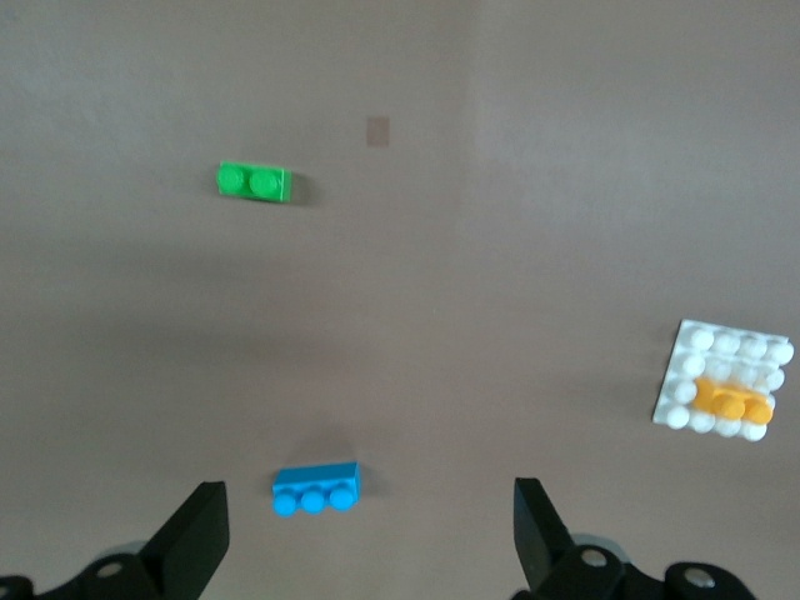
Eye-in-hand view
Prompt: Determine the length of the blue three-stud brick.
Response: About 0.097 meters

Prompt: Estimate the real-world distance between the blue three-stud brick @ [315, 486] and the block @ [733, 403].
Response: About 0.474 meters

